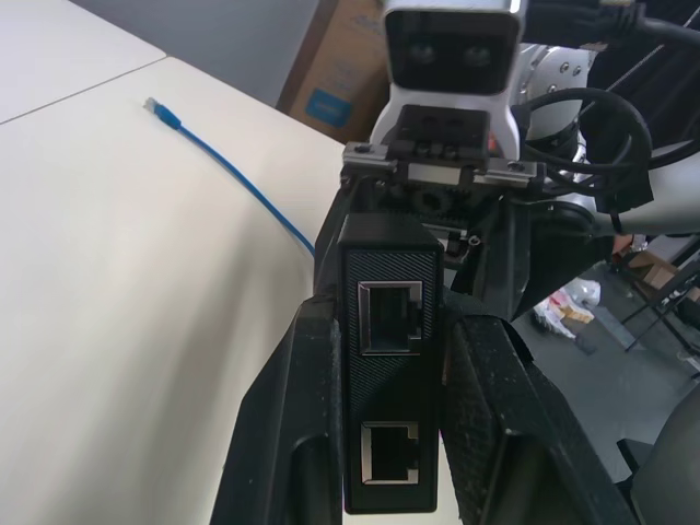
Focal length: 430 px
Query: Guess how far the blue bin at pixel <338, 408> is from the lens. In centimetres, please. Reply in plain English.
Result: I can't spot any blue bin.
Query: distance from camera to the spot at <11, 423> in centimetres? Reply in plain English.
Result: The distance from the camera to the spot at <11, 423> comes out to 17.3 centimeters.
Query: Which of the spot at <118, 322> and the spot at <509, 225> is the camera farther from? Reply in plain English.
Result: Of the spot at <118, 322> and the spot at <509, 225>, the more distant from the viewpoint is the spot at <118, 322>.
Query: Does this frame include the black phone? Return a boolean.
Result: False
